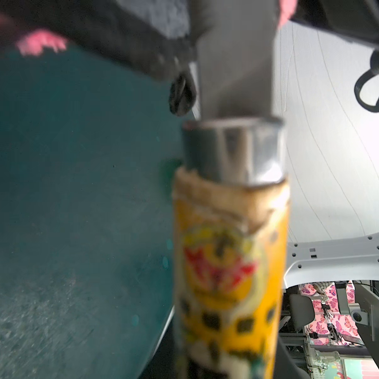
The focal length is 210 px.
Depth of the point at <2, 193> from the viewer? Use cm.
17.9
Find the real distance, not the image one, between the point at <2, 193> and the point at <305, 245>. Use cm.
35.0
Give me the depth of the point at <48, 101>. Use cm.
22.0
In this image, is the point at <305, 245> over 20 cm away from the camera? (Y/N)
Y
